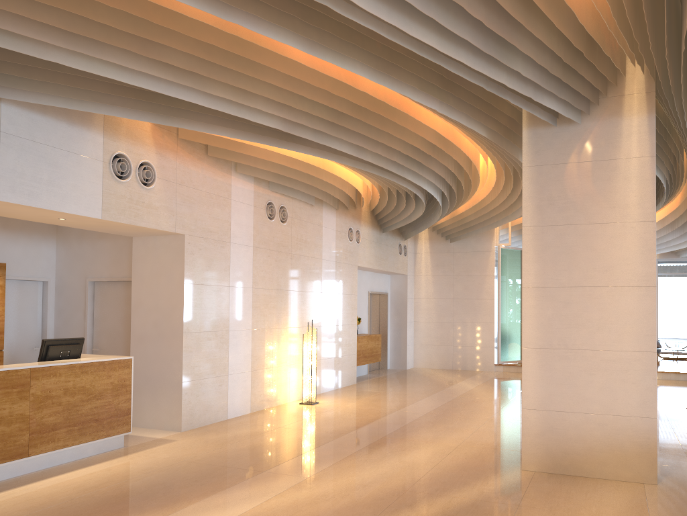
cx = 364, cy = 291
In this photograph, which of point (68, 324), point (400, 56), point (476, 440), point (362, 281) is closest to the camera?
point (400, 56)

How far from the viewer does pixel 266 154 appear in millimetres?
8839

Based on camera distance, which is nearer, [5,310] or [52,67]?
[52,67]

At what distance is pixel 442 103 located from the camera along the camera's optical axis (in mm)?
5674

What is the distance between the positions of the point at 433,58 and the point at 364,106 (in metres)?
2.09

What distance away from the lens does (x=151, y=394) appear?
8017mm

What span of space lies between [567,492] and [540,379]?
114 cm

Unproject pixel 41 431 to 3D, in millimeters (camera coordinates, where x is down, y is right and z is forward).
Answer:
(1377, -3197, 5892)

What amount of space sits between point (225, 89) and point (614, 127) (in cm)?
378

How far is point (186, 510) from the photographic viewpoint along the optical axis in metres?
4.78

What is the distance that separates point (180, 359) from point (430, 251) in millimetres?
10128

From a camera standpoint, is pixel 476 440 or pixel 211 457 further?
pixel 476 440

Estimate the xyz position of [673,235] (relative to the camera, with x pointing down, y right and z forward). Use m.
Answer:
(-1.57, 8.54, 16.44)

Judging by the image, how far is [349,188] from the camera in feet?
37.7

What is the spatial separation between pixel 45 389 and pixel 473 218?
1010cm

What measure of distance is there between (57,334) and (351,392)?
17.6 feet

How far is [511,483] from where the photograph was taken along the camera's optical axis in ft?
18.5

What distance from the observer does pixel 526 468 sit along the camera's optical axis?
6.08 m

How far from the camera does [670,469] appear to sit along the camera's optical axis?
20.3ft

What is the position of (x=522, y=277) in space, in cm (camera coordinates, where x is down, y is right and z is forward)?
(-15, 164, 615)

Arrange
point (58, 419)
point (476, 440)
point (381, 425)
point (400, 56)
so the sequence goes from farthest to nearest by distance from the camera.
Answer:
1. point (381, 425)
2. point (476, 440)
3. point (58, 419)
4. point (400, 56)

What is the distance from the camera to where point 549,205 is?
6.07 metres
